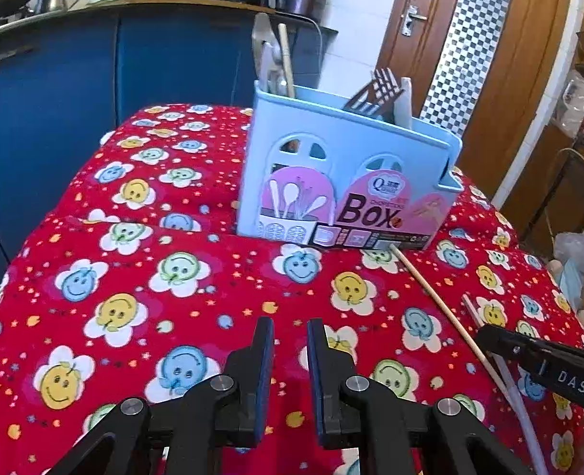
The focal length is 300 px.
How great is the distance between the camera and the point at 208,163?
30.6 centimetres

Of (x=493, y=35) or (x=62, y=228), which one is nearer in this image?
(x=62, y=228)

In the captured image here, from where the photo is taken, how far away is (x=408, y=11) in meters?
1.069

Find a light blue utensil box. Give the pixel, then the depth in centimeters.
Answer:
(348, 190), 20.5 centimeters

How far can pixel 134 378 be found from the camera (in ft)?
0.425

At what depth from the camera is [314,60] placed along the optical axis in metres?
1.323

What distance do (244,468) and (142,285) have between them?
128mm

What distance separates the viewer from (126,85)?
558mm

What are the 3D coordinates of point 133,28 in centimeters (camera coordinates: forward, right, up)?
(47.6, -35.8, 47.8)

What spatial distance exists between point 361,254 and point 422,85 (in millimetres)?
1427

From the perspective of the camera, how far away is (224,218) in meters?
0.265

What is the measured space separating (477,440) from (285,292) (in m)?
0.157

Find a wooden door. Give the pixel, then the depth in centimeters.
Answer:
(467, 41), 102.2 centimeters

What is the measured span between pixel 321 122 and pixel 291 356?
143 mm

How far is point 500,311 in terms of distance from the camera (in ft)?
0.703

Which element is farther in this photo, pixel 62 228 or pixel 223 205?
pixel 223 205

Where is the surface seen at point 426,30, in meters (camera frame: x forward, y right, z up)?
(1.089, 0.657, 1.029)

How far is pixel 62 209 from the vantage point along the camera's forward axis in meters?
0.215

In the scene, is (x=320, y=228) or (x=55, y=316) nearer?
(x=55, y=316)

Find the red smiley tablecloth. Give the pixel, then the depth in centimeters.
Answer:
(185, 305), 17.2 centimeters
